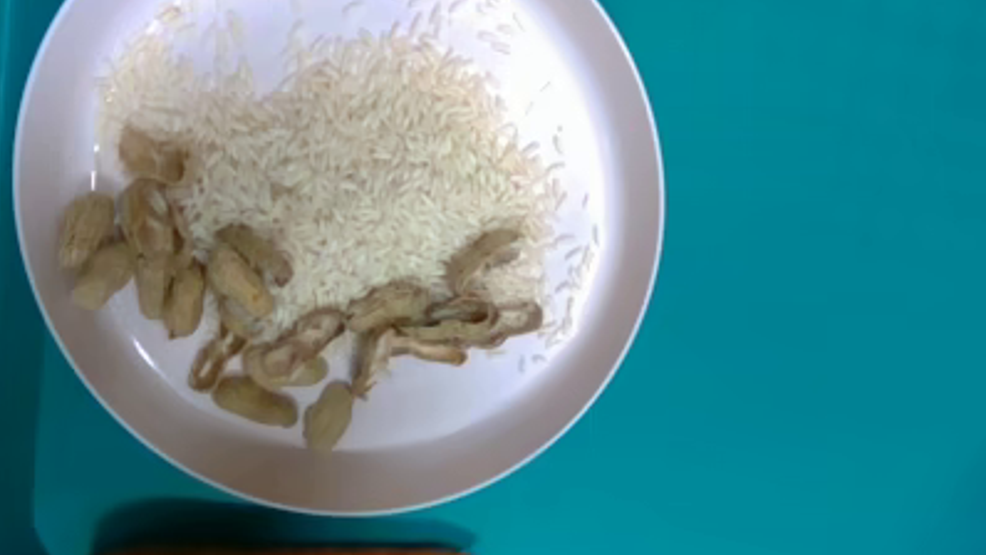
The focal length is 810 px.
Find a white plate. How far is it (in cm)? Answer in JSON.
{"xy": [452, 427], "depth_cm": 27.4}
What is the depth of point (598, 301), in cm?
26.7
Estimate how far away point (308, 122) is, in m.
0.234
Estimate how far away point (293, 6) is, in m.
0.232
